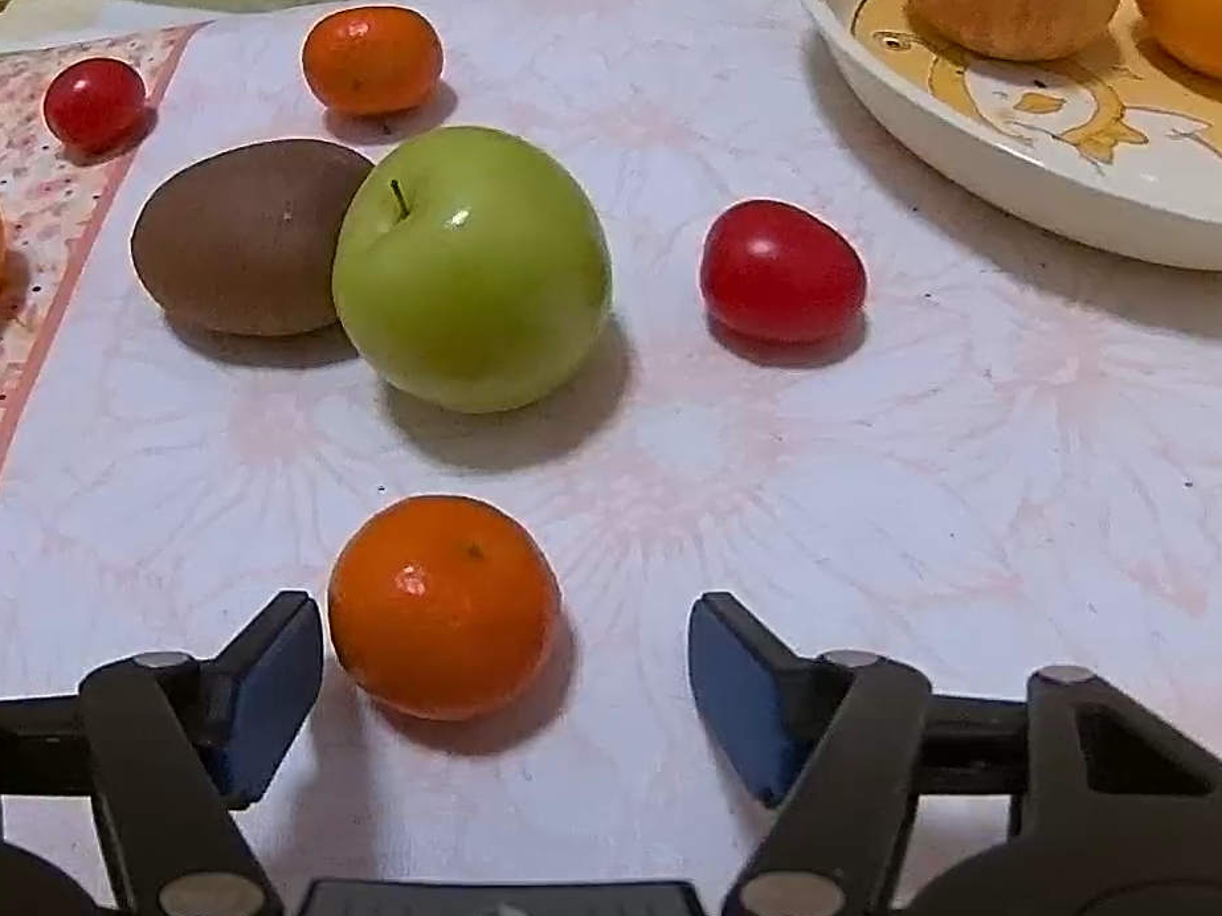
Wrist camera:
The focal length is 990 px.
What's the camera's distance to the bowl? I'd say 0.229 metres.
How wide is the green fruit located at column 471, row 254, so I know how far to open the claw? Somewhere near 0.052 metres.
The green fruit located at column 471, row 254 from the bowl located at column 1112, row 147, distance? Close to 0.189 metres.
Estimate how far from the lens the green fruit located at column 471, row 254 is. Around 0.172 metres.
